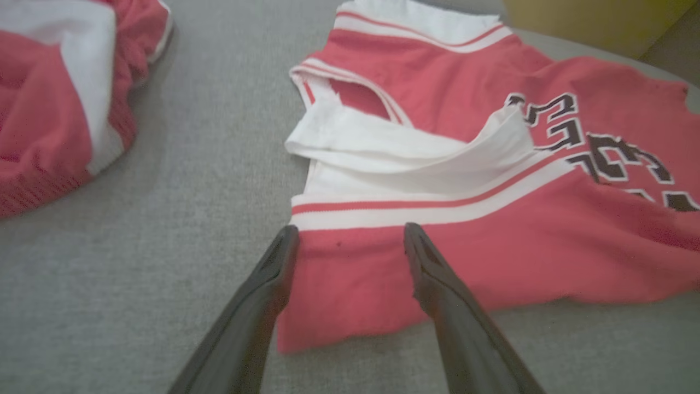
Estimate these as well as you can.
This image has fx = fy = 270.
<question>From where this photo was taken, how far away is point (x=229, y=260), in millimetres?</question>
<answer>About 116 mm.</answer>
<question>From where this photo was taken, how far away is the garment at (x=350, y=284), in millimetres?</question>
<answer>About 108 mm.</answer>
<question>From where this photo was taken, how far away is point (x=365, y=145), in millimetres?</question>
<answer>About 140 mm.</answer>
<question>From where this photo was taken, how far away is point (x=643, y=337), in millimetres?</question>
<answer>About 137 mm.</answer>
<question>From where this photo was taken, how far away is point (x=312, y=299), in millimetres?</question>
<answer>About 104 mm.</answer>
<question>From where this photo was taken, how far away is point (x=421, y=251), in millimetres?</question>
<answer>About 91 mm.</answer>
